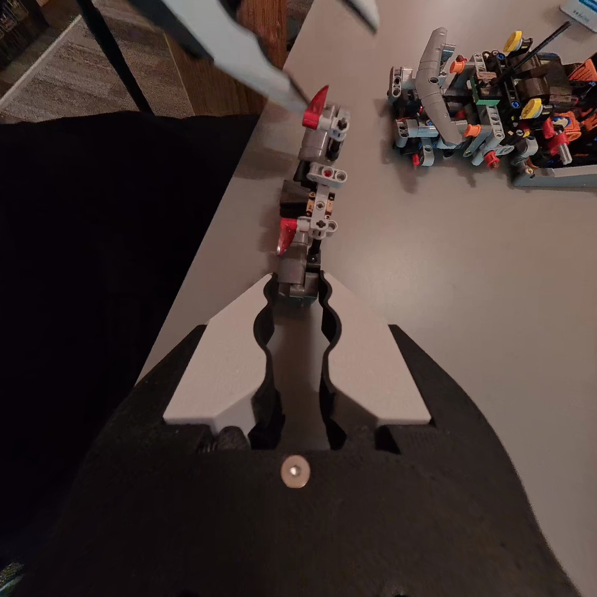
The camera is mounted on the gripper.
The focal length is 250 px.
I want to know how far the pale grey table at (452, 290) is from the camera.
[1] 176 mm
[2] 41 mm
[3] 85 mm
1

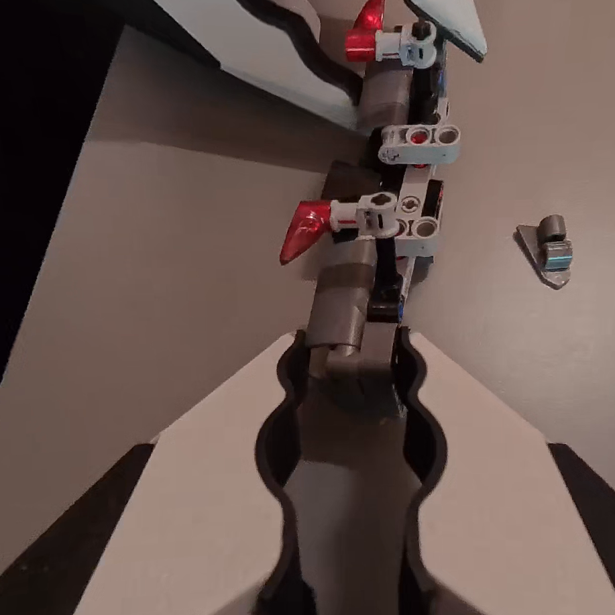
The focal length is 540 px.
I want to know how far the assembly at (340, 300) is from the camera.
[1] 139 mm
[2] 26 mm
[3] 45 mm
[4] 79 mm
1

